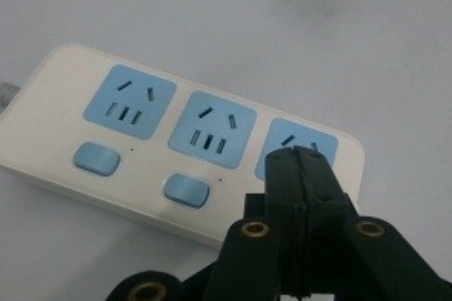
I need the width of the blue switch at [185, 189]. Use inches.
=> Approximately 0.4 inches
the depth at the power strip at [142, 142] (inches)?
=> Approximately 6.0 inches
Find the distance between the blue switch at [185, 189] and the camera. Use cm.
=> Approximately 14.5 centimetres
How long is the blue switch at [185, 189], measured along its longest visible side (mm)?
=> Approximately 19 millimetres
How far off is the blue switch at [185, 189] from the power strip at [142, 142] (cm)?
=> Approximately 3.1 centimetres
